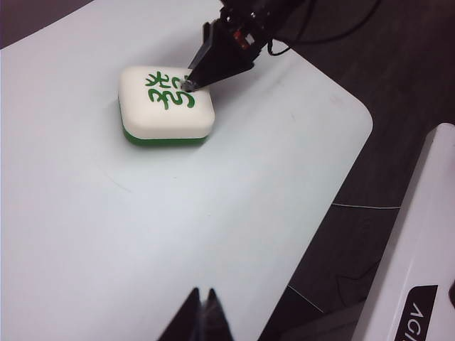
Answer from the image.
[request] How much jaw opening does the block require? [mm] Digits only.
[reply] 103
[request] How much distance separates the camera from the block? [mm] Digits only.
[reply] 355
